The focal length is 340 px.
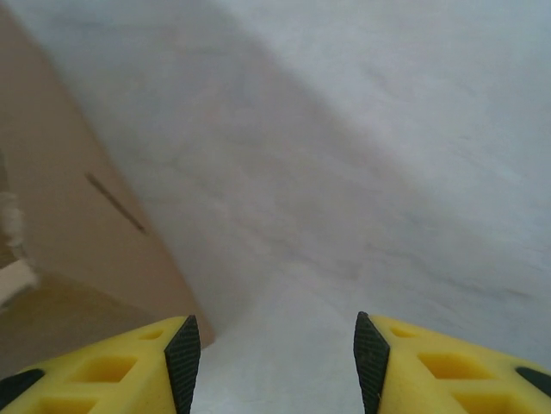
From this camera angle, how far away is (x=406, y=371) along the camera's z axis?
61mm

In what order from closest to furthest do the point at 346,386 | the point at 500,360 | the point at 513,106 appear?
the point at 500,360, the point at 346,386, the point at 513,106

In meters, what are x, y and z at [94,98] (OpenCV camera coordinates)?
(-0.153, -0.094, 0.290)

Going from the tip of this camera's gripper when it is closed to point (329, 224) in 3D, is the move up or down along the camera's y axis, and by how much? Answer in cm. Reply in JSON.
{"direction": "up", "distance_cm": 2.4}

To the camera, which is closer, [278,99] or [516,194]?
[516,194]

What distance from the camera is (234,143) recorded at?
0.253m

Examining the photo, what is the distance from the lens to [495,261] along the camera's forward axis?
19.8 centimetres

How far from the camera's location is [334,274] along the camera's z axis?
0.679 feet

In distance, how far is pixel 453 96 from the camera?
24.5 centimetres

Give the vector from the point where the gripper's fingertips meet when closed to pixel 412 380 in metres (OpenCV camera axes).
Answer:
(0.023, -0.005, -0.034)

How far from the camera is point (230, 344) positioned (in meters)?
0.199

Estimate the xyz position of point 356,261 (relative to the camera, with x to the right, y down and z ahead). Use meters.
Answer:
(0.053, 0.033, 0.208)

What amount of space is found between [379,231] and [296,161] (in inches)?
2.93

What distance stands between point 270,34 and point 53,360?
292 mm

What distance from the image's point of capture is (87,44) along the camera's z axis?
31.9 centimetres

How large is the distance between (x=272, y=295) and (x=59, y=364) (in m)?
0.149

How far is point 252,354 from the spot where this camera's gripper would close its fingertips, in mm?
114

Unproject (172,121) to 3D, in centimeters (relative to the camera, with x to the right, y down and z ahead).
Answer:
(-7.9, -6.9, 26.9)

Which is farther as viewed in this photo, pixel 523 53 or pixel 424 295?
pixel 523 53

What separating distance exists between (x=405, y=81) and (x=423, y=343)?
9.15 inches

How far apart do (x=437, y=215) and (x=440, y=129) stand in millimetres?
65

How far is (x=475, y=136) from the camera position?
0.230 metres

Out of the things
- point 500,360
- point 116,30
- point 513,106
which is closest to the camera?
point 500,360

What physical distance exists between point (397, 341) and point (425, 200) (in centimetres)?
16.6

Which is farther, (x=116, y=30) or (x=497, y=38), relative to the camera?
(x=116, y=30)

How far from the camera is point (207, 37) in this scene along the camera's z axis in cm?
30.1

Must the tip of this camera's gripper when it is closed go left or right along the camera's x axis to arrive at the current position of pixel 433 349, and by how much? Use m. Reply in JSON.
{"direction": "right", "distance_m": 0.032}
